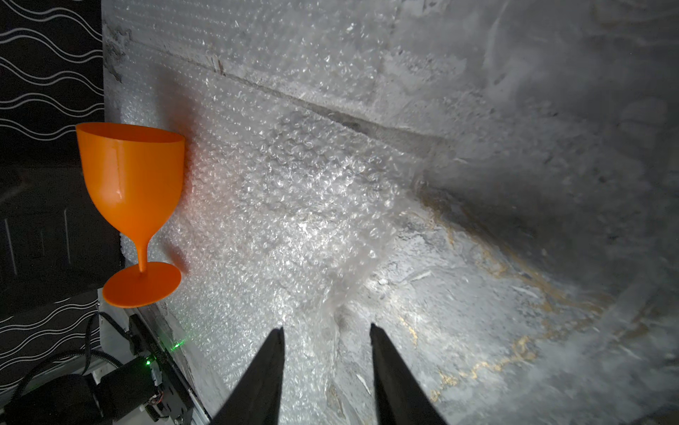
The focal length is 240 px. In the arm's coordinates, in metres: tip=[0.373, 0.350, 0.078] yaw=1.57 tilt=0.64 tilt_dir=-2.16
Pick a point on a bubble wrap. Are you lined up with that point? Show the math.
Bubble wrap: at (281, 225)
Going straight down, the gripper lands at: (386, 282)
Offset right in the image ≈ -0.086 m
Offset up in the image ≈ 0.026 m
Image right, in the arm's axes = (cos(yaw), sin(yaw)) = (cos(1.57), sin(1.57)) = (0.001, 1.000)
Image up, in the arm's axes = (-sin(yaw), cos(yaw)) = (-1.000, 0.001)
Move = offset right × image right + offset up × image up = -0.086 × (0.001, 1.000) + 0.026 × (-1.000, 0.001) = (-0.026, -0.086) m
Target = tip + move = (0.373, 0.350) + (-0.026, -0.086) = (0.347, 0.264) m
Distance to move = √((-0.026)² + (-0.086)²) = 0.090 m
Lined up (within 0.02 m)? 0.090 ≥ 0.02, so no
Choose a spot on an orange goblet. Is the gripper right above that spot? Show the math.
Orange goblet: at (133, 157)
Going straight down, the gripper lands at: (386, 282)
Offset right in the image ≈ -0.217 m
Offset up in the image ≈ 0.077 m
Image right, in the arm's axes = (cos(yaw), sin(yaw)) = (cos(1.57), sin(1.57)) = (0.001, 1.000)
Image up, in the arm's axes = (-sin(yaw), cos(yaw)) = (-1.000, 0.001)
Move = offset right × image right + offset up × image up = -0.217 × (0.001, 1.000) + 0.077 × (-1.000, 0.001) = (-0.077, -0.217) m
Target = tip + move = (0.373, 0.350) + (-0.077, -0.217) = (0.296, 0.133) m
Distance to move = √((-0.077)² + (-0.217)²) = 0.230 m
Lined up (within 0.02 m)? 0.230 ≥ 0.02, so no
